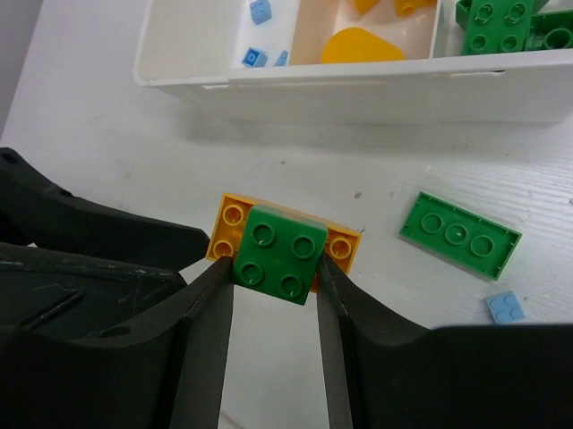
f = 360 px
<question>Farther one, pixel <287, 92> or pixel <547, 91>?</question>
<answer>pixel <287, 92></answer>
<question>What depth would a depth sensor at the camera report for pixel <428, 28>?</question>
<answer>~24.9 centimetres</answer>
<question>Which lies at a shorter distance from the camera: pixel <457, 51> or pixel <258, 69>?</question>
<answer>pixel <258, 69></answer>
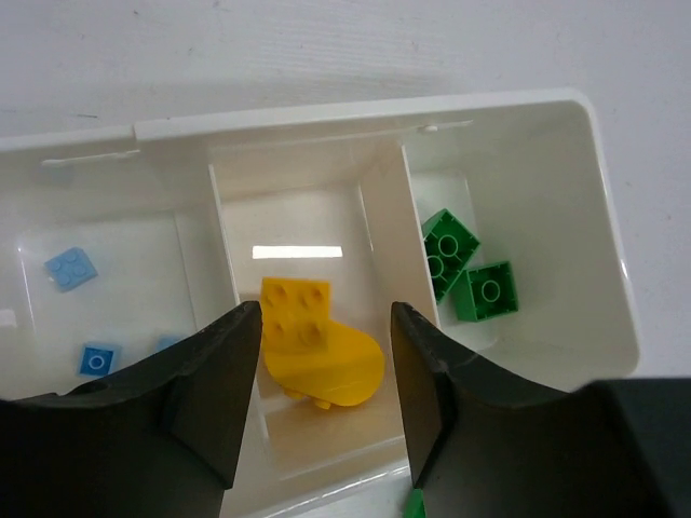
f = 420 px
<question>Farther one, pixel <577, 206> or pixel <509, 327>?</question>
<answer>pixel <509, 327></answer>
<question>What depth would a depth sensor at the camera report for pixel <653, 267>?</question>
<answer>~32.7 centimetres</answer>
<question>Which lies at a shorter distance from the camera: pixel <420, 267> or pixel <627, 230>?</question>
<answer>pixel <420, 267></answer>
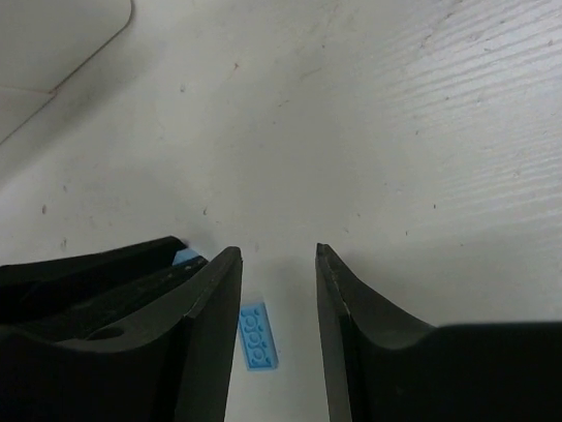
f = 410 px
<question>Farther one, pixel <249, 391> or pixel <41, 321>?</question>
<answer>pixel <249, 391></answer>
<question>What depth would a depth sensor at the camera report for pixel <201, 51>?</question>
<answer>~20.0 centimetres</answer>
<question>Which lies at a shorter distance from the camera: pixel <367, 2> or pixel <106, 114>?</question>
<answer>pixel <367, 2></answer>
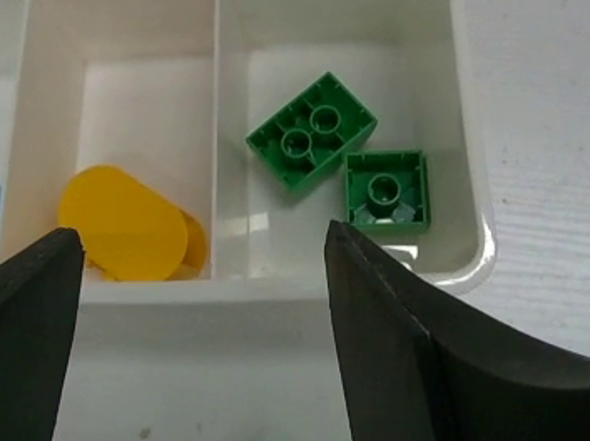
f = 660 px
<question>Farther one, pixel <149, 401> or pixel <398, 364>?</question>
<answer>pixel <149, 401></answer>
<question>What depth would a depth sensor at the camera report for pixel <430, 393>?</question>
<answer>~7.8 centimetres</answer>
<question>Which lies at a shorter distance from the camera: pixel <10, 139> or pixel <116, 49>?</question>
<answer>pixel <10, 139></answer>
